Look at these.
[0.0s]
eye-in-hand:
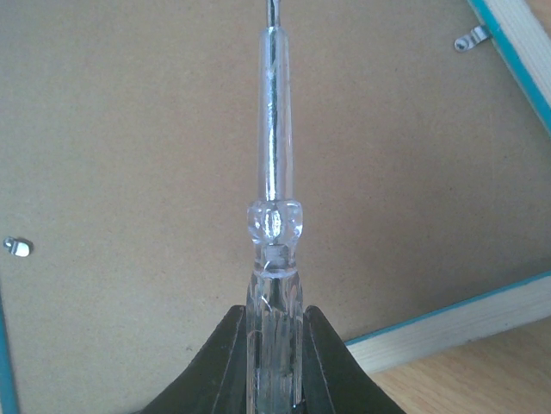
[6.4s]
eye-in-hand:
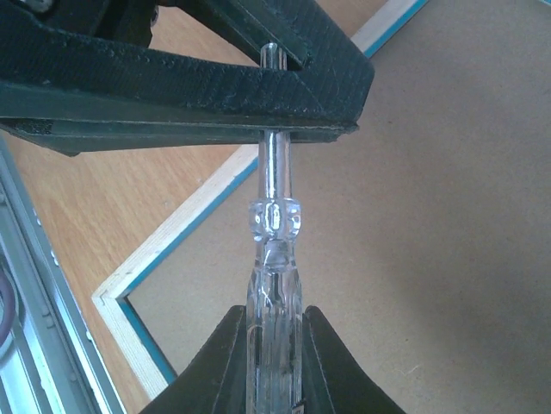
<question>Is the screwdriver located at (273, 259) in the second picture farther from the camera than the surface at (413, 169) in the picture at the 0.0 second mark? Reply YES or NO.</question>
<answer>NO</answer>
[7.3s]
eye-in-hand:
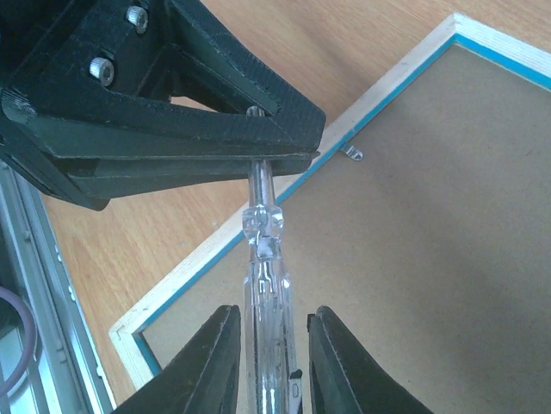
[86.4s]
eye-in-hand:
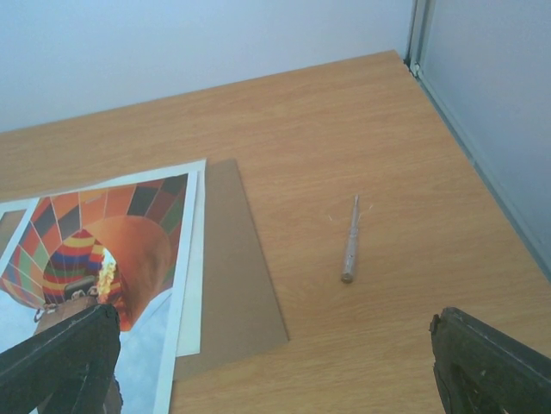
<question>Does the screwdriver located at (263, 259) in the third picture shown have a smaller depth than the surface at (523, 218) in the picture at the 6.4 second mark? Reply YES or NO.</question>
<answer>YES</answer>
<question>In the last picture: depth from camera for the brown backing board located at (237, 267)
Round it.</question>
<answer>43 centimetres</answer>
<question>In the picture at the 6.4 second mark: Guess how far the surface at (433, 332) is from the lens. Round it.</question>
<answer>17 centimetres</answer>
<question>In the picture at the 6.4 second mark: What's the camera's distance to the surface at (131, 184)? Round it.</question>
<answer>25 centimetres</answer>
